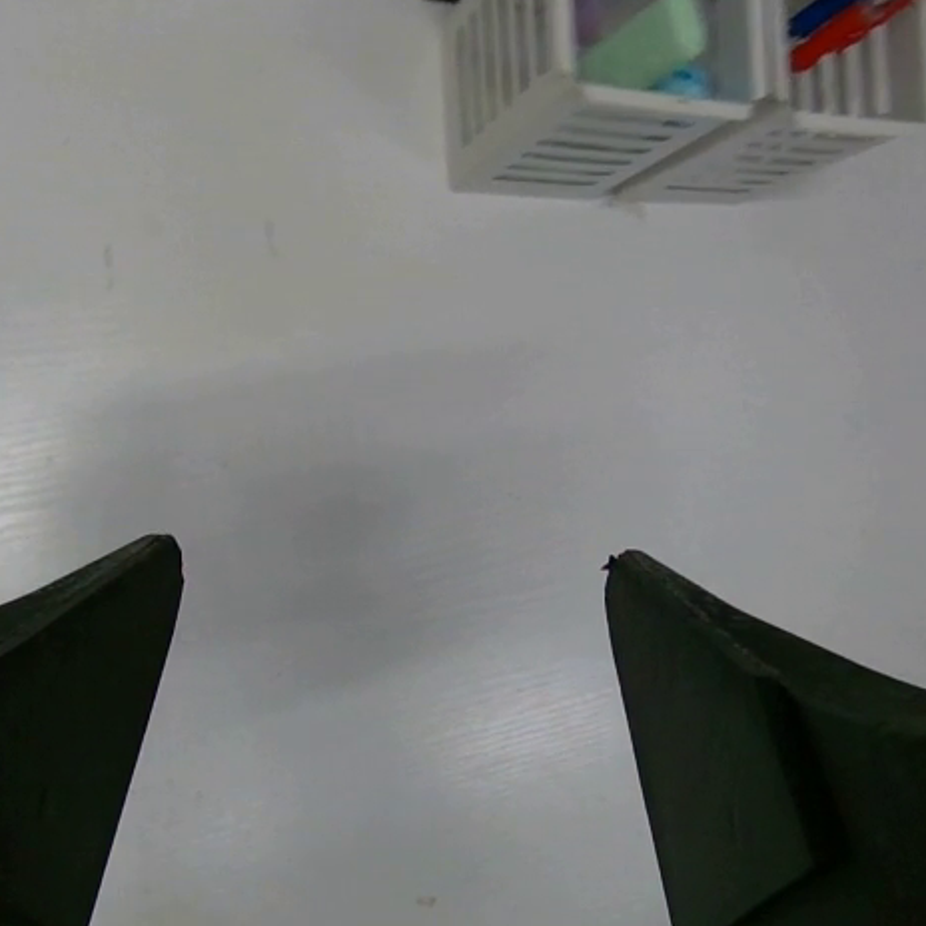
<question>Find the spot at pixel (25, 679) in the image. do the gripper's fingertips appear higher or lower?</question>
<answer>Higher</answer>
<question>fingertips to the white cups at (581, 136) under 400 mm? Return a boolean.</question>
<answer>True</answer>
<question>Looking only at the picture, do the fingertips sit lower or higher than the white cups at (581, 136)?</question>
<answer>Lower</answer>
